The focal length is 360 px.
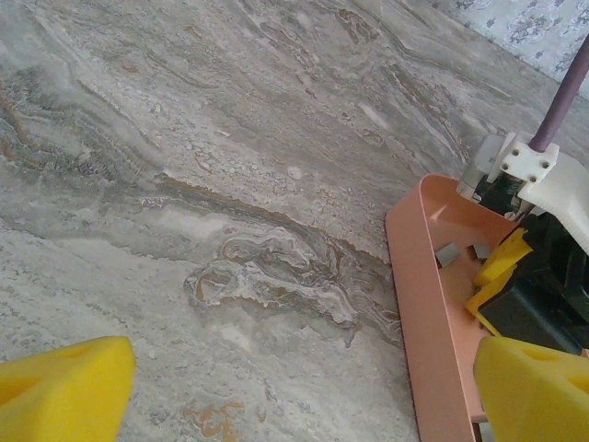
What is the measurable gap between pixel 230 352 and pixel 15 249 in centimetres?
10.6

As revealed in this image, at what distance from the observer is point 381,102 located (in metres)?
0.332

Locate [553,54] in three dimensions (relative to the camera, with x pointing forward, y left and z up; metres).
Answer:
(0.570, -0.406, 0.266)

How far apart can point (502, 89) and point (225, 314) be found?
483mm

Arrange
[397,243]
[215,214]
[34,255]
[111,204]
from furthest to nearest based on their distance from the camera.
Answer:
1. [397,243]
2. [215,214]
3. [111,204]
4. [34,255]

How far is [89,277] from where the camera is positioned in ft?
0.537

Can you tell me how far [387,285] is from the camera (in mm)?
244

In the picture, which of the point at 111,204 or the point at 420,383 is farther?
the point at 420,383

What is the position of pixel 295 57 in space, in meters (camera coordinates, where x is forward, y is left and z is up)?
(0.301, 0.003, 0.137)

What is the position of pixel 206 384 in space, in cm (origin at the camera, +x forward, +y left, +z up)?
(16.8, 4.3, -7.6)

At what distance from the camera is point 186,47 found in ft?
0.815

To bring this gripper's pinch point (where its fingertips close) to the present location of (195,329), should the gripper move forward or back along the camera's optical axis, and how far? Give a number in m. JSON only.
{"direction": "forward", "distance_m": 0.083}

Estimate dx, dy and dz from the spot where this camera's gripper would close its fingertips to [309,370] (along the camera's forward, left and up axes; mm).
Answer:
(101, -4, -45)

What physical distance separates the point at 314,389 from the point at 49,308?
0.132 metres

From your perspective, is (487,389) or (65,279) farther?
(65,279)

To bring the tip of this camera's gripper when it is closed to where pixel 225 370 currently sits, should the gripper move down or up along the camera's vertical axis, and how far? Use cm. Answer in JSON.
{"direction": "down", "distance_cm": 3.7}

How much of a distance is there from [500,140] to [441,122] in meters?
0.176

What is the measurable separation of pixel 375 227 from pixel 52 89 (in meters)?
0.214

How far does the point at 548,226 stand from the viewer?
0.718 feet

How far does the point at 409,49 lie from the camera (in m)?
0.402

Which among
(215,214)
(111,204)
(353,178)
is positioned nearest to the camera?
(111,204)

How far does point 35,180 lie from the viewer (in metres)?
0.170

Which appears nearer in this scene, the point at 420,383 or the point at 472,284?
the point at 420,383

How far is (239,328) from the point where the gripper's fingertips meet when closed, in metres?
0.101

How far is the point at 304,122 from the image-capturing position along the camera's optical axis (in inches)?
10.71

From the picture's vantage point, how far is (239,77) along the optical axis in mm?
260

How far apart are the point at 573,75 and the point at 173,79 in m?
0.217
